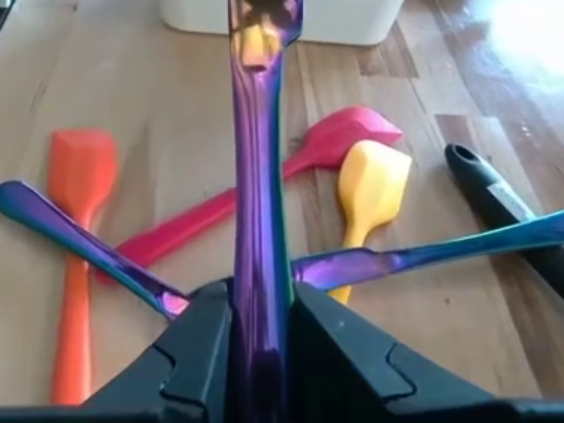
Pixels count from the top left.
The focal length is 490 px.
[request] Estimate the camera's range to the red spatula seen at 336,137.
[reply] The depth is 311 millimetres.
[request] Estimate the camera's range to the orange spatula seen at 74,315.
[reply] The depth is 213 millimetres.
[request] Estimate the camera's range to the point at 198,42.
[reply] The depth is 366 millimetres.
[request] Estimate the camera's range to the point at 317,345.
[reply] The depth is 82 millimetres.
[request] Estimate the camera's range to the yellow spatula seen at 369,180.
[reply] The depth is 289 millimetres.
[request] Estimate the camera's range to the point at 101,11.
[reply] The depth is 377 millimetres.
